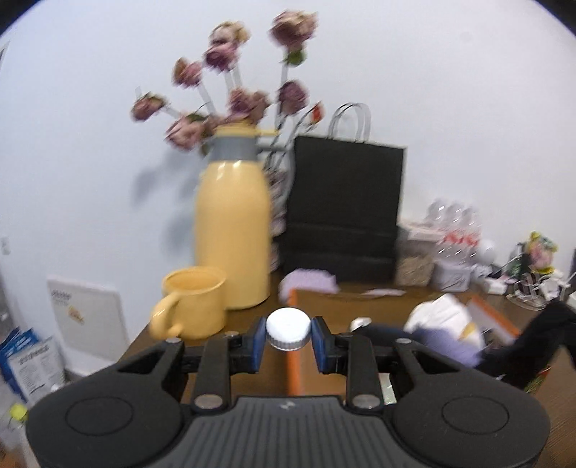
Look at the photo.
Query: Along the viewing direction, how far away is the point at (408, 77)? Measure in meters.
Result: Around 0.56 m.
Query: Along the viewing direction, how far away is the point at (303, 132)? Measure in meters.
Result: Around 0.62 m.
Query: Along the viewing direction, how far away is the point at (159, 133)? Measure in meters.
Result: Around 0.63 m.
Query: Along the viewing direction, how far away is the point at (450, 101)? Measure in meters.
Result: Around 0.57 m.
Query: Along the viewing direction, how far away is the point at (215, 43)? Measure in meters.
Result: Around 0.37 m.
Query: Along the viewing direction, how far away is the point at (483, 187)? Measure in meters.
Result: Around 0.65 m.
